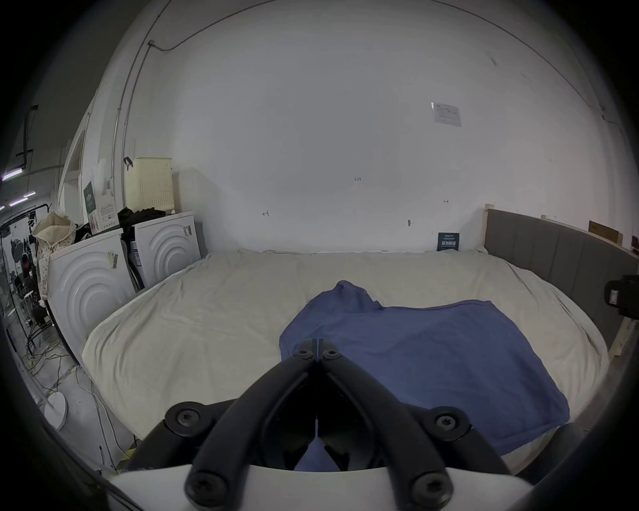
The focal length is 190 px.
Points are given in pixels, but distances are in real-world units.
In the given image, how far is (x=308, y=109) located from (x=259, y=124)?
0.365m

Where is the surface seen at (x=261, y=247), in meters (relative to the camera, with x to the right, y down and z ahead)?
(-0.435, -0.069, 1.361)

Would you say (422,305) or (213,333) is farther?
(422,305)

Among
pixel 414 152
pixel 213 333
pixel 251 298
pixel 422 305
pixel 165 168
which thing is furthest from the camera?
pixel 165 168

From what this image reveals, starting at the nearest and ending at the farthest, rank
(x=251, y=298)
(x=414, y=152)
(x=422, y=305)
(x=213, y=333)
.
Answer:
(x=213, y=333), (x=422, y=305), (x=251, y=298), (x=414, y=152)

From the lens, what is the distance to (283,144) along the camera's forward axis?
1.114m

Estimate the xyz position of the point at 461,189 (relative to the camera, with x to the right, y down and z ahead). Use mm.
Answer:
(964, -455, 1005)

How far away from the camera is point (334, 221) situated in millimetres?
1220

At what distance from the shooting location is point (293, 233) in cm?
128.6

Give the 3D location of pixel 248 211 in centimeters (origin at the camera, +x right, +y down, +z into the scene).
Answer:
(-52.3, -33.0, 129.6)

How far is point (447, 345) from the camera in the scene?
1.148 ft

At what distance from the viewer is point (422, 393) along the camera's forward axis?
0.255 meters

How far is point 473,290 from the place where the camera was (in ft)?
1.821

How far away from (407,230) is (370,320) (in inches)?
34.55

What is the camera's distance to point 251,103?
3.395 feet

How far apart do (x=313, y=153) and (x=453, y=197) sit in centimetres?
98.1

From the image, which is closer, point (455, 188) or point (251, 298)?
point (251, 298)

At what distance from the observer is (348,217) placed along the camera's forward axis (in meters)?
1.196

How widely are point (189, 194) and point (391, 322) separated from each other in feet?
5.697

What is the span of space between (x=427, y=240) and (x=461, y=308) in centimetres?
79.6

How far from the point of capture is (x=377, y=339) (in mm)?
409

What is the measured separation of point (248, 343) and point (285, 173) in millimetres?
1075

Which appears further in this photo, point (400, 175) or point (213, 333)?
point (400, 175)
